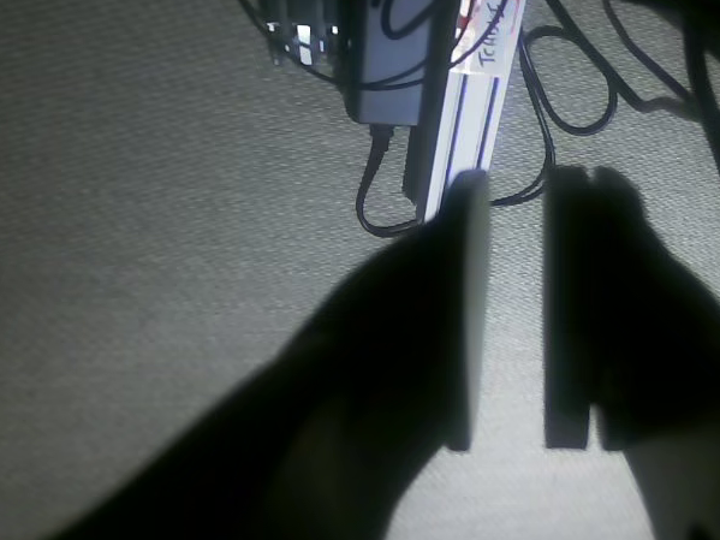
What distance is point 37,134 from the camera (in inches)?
29.77

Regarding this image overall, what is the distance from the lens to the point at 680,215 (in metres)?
0.836

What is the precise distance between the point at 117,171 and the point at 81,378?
327 millimetres

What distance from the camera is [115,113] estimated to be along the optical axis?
741 millimetres

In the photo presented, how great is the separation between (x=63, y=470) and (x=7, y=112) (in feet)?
1.871

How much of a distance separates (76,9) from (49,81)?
0.080 meters

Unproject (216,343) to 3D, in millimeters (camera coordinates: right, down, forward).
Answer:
(-177, 95, 944)

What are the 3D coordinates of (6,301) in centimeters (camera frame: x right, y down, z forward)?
(-39.3, 3.4, 88.9)

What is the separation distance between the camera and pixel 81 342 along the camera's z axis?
93.5 cm

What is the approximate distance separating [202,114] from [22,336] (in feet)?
1.257

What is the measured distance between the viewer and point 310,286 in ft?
2.925

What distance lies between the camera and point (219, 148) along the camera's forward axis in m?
0.766

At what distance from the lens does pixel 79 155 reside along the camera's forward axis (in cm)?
77.1

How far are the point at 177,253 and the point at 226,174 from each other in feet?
0.407

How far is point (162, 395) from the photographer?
100.1cm

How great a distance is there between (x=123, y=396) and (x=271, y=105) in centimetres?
48.3

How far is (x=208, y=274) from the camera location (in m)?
0.874

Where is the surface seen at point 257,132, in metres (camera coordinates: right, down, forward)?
(-0.104, -0.149, 0.755)
